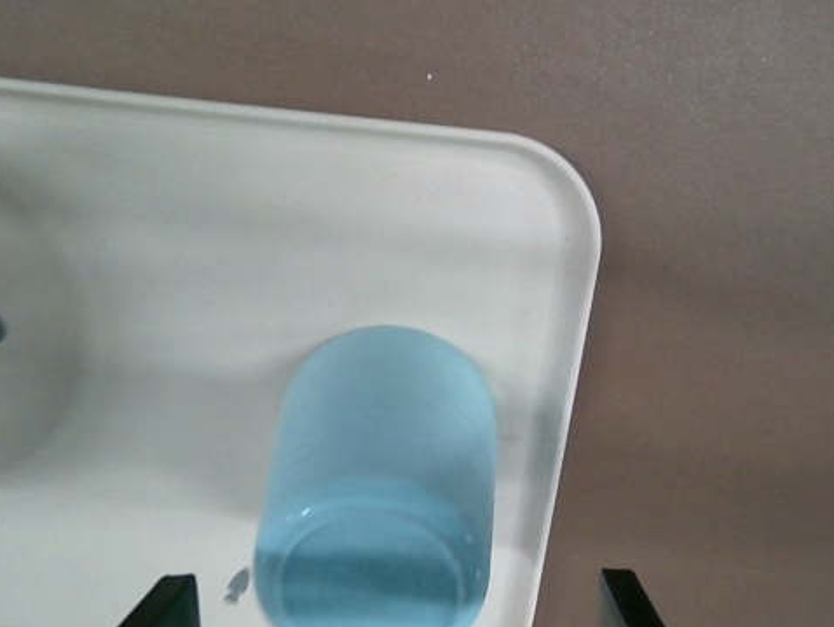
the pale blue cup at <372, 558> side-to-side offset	Left by 0.005 meters.
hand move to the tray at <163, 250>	Left by 0.078 meters, up by 0.082 meters, forward by 0.054 meters.
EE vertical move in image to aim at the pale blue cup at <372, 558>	Up.
